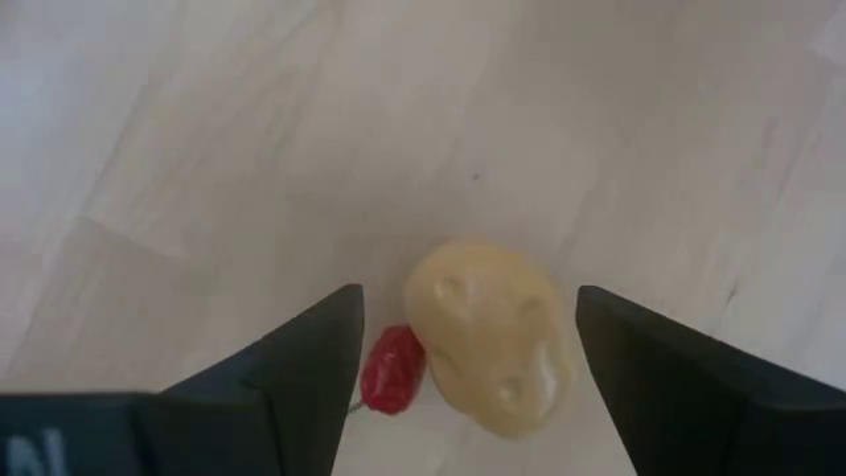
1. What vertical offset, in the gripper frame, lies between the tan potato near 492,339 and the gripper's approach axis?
Around 0.9 cm down, I think.
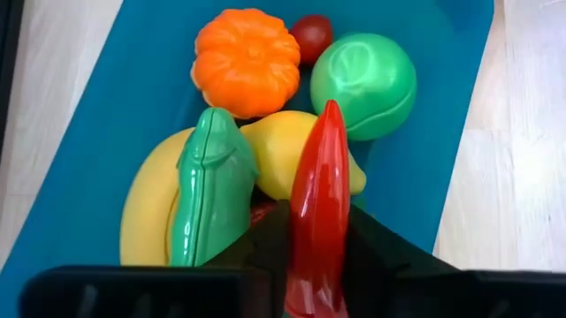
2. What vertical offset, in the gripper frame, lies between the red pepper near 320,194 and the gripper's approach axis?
Around 1.9 cm up, I think.
